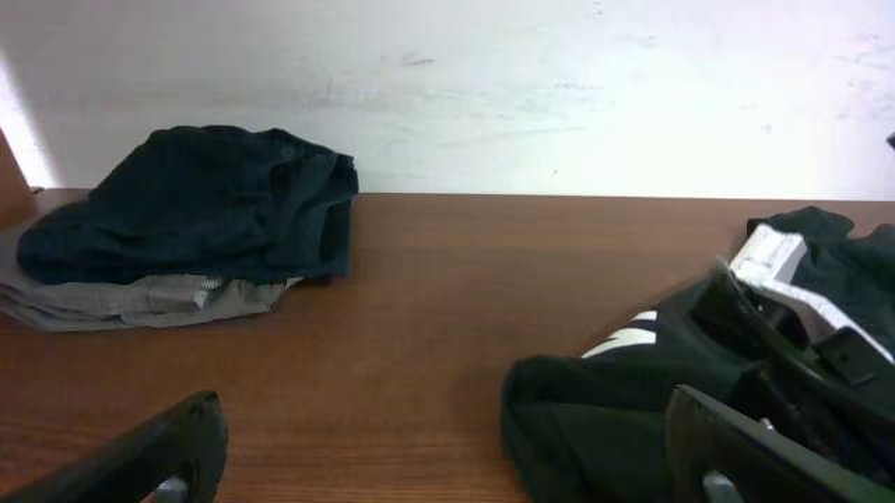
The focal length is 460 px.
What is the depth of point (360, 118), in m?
0.58
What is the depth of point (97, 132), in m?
0.60
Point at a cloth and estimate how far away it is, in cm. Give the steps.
Pixel: (193, 214)
Opposite edges: (66, 205), (349, 203)
Size in the image = √((349 − 66)² + (205 − 203)²) = 283 px
Actual size ≈ 25.5 cm
Depth = focal length × actual size ÷ size in the image = 460 × 25.5 ÷ 283 = 41.4 cm
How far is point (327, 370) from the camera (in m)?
0.34
